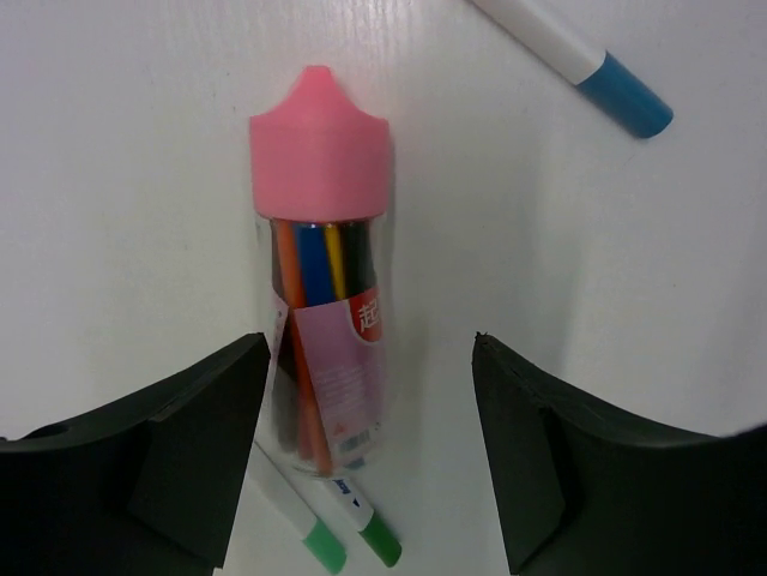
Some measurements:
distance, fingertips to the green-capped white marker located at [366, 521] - 12 cm
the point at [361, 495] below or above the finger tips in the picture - below
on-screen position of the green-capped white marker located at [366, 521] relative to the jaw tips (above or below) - below
